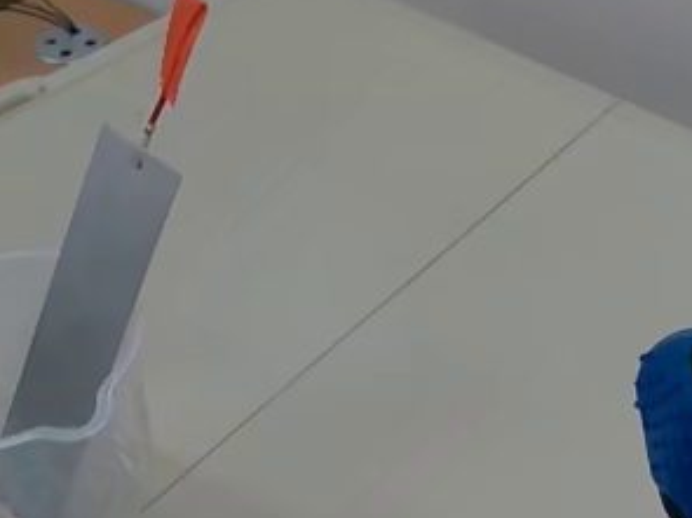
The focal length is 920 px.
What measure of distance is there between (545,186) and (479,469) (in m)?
0.187

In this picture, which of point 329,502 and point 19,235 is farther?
point 19,235

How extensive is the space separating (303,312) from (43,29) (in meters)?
0.739

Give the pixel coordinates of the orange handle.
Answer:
(179, 36)

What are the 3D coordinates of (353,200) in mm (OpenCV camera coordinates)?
(4, -30, 491)

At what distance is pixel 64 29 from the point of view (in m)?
1.039

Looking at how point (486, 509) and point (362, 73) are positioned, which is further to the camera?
point (362, 73)

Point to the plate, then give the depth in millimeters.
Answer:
(90, 331), 313 millimeters

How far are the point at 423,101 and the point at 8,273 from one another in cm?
29.2

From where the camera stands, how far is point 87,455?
0.959 feet

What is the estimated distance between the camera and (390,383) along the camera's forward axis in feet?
1.320

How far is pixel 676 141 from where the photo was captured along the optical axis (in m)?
0.529

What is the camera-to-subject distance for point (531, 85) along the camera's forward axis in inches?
22.36

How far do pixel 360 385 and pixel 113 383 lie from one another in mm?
135

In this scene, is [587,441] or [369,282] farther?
[369,282]

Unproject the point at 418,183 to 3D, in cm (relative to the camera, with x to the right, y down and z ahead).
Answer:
(3.9, -4.0, 50.1)

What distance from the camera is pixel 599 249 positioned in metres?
0.466

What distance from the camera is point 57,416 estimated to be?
32.2 centimetres

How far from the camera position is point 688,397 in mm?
100
